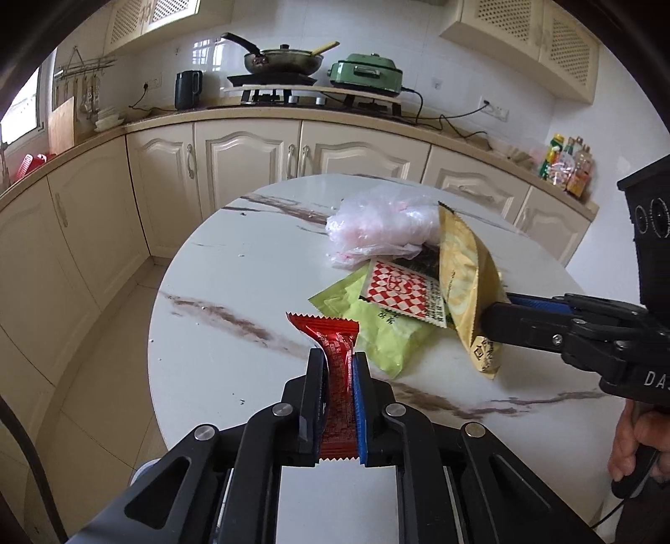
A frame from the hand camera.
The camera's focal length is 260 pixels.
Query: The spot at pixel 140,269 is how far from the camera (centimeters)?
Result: Somewhere near 116 centimeters.
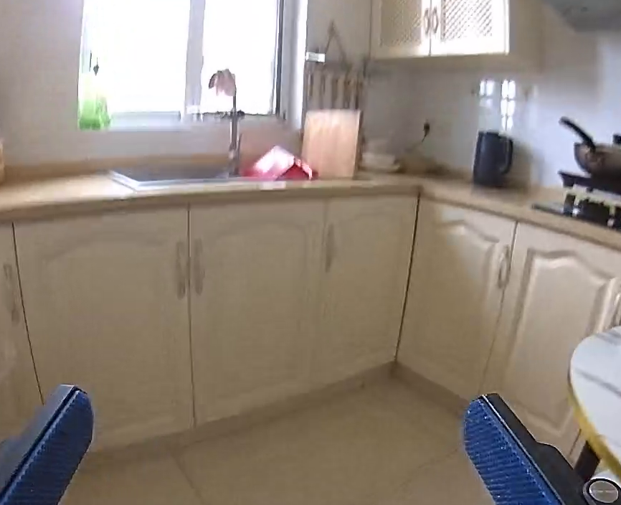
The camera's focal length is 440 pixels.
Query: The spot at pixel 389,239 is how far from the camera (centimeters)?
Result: Somewhere near 153 centimeters.
